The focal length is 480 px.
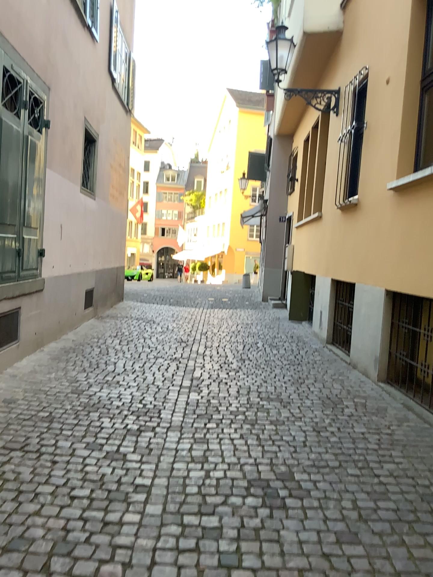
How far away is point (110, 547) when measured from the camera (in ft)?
6.80

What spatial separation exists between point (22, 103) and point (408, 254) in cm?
405

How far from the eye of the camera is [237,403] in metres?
4.10

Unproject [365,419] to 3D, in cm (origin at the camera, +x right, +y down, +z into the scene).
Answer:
(119, 109, 381)

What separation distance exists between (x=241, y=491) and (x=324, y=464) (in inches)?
25.7

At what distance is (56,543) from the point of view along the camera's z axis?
2.06 m

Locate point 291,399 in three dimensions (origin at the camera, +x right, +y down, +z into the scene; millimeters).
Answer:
(670, 1040, 4254)

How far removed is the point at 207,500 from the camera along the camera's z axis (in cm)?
250

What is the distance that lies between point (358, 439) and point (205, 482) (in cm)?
128

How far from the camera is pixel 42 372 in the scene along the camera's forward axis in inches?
180

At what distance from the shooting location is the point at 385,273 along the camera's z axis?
4887 mm

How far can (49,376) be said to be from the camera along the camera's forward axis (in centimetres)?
445

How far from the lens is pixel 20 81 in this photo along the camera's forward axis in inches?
181

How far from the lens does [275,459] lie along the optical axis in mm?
3018

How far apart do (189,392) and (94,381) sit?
901mm

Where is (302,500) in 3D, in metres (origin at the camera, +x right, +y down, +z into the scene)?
(0.46, 1.15, 2.52)

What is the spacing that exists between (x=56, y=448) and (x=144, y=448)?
0.55 metres
